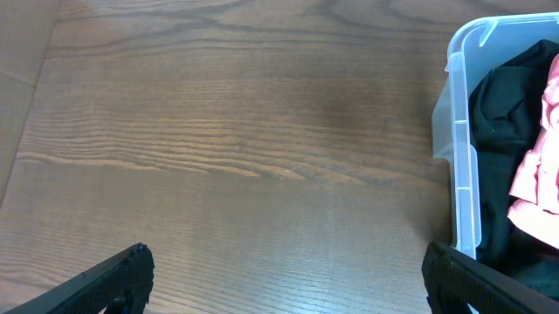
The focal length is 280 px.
Operator: If the gripper moves 39 centimetres in the direction it points, is it still short of the black garment at (505, 97), or not? Write 1 for yes and 0 for no.
Robot: 0
Operator: Across and up/down, how far is the black garment at (505, 97) from where the TCP is pointing (centimetres)? Roughly is fine. Leave out the unit. Positive means left and up.
Robot: [-20, 1]
Operator: Estimate the left/right move needed to align the gripper with the pink garment at (534, 209). Answer in centimetres. Roughly is fine. Leave out the unit. Positive means left.
Robot: -21
Operator: find the forward offset of the pink garment at (534, 209) from the fingertips along the gripper's pointing direction
Answer in centimetres. Roughly is fine. Leave out the unit.
Robot: 12
